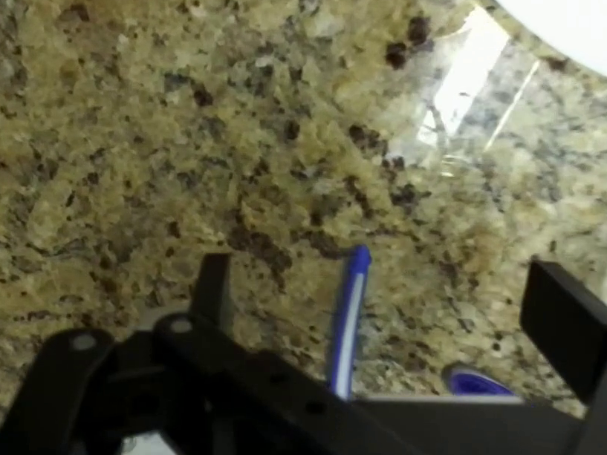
Prompt: Kindly provide the distance between the toothbrush located at (x=351, y=321) and the point at (x=193, y=221). A rough figure will do.
Response: approximately 8 centimeters

Prompt: Please determine whether the point at (x=281, y=347) is closer to the camera than the point at (x=429, y=42). Return a boolean.
Response: false

Prompt: How far does the camera sit from the toothbrush located at (x=351, y=321)? A rough figure will do.
Response: approximately 23 centimeters

